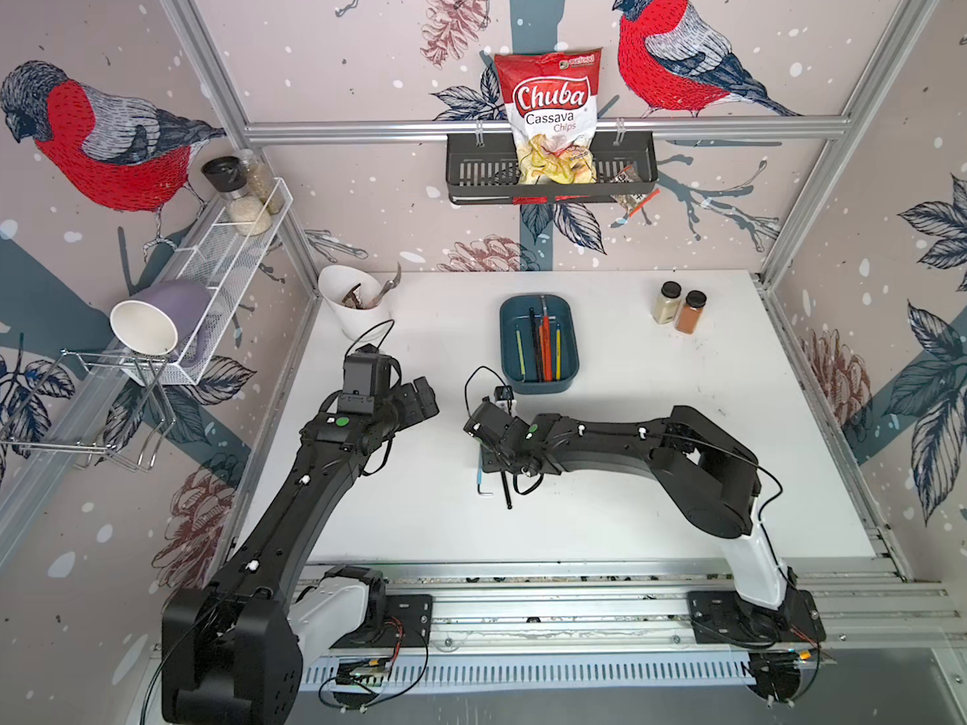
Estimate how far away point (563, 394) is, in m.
1.010
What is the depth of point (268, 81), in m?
0.893
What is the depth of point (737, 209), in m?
1.164
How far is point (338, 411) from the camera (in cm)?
63.5
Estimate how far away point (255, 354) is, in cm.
101.8
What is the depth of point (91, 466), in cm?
64.2
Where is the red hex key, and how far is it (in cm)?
(547, 324), 111.4 cm
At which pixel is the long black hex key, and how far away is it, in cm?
(531, 309), 113.0 cm
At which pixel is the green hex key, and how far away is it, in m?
(521, 346), 1.095 m
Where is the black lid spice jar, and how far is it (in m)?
(229, 175), 0.791 m
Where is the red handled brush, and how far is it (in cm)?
(618, 223), 118.5 cm
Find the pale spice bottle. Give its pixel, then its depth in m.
(666, 305), 1.088 m
